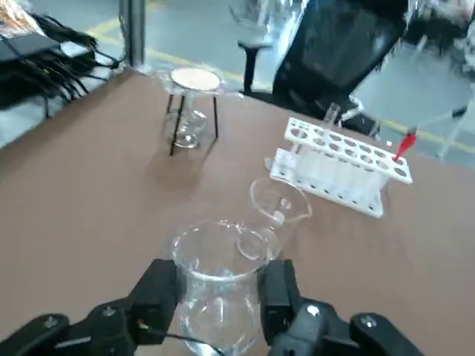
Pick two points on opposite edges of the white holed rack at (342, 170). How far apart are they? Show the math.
Actual size ~ 11.7 cm
Opposite edges: (331, 200), (354, 140)
Apparent size = sqrt((354 - 331)**2 + (200 - 140)**2) = 64 px
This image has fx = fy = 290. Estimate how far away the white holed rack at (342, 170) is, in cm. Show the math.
Distance = focal length * actual size / apparent size = 290 * 11.7 / 64 = 53.0 cm
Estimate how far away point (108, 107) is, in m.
0.590
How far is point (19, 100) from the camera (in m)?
0.553
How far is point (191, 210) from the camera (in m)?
0.443
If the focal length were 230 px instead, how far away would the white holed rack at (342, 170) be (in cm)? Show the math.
Distance = focal length * actual size / apparent size = 230 * 11.7 / 64 = 42.0 cm
